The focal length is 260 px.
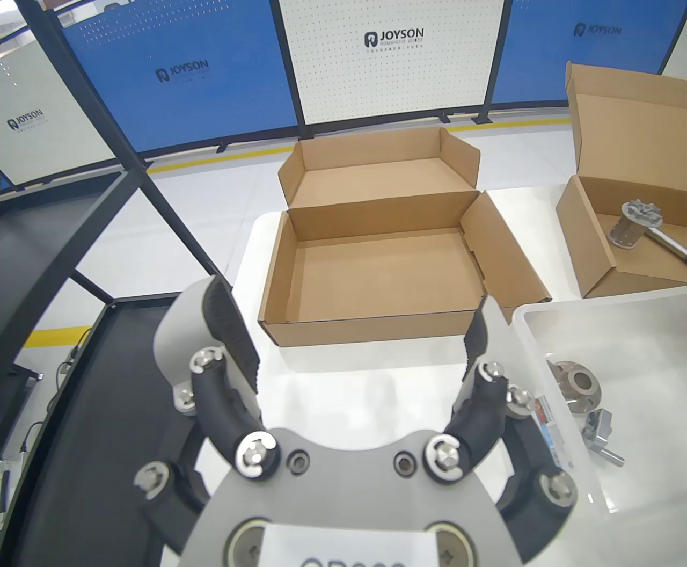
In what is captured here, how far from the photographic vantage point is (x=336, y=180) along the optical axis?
51.7 cm

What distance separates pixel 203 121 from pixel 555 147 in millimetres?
2472

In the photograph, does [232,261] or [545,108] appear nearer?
[232,261]

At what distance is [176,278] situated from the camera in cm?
118.8

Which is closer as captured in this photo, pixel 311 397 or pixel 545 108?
pixel 311 397

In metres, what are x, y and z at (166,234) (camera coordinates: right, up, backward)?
(-0.977, 0.286, -1.407)

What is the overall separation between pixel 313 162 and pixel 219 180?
4.915 ft

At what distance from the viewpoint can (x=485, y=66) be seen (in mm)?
1659

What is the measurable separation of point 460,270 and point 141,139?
2425 millimetres

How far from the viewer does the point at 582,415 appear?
0.25 m

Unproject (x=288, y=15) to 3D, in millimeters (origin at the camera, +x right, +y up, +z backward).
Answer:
(-308, 1584, -1397)

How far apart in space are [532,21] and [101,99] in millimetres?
2894

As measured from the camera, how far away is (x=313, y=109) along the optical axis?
180.1 cm

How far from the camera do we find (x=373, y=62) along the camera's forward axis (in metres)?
1.62

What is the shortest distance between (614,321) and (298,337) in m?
0.36

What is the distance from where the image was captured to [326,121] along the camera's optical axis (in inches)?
73.66

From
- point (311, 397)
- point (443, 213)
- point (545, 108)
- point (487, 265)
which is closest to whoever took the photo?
point (311, 397)

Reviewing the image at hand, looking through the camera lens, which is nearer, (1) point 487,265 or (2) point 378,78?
(1) point 487,265

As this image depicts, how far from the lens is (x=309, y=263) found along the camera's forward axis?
0.42 metres

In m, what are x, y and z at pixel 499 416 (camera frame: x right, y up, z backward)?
(0.044, -0.036, -0.069)

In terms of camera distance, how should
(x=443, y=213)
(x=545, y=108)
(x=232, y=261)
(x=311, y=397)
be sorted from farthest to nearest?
(x=545, y=108) → (x=232, y=261) → (x=443, y=213) → (x=311, y=397)

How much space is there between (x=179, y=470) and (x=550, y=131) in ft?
8.75

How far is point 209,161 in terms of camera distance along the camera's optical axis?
195.4 centimetres
